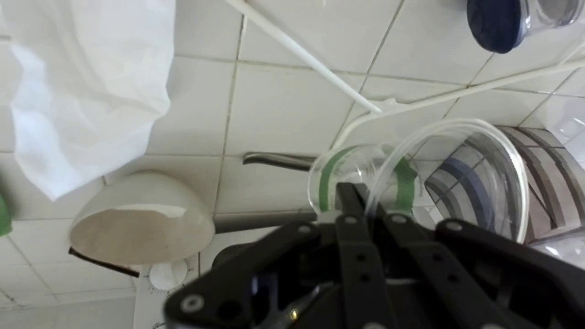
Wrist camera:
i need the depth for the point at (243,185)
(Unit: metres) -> In this image, the depth of the point at (243,185) is roughly 0.39 m.
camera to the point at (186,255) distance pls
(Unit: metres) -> The distance between the lens and the point at (186,255) is 0.36 m.
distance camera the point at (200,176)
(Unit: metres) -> Measured from the camera, the point at (200,176) is 0.36 m away.
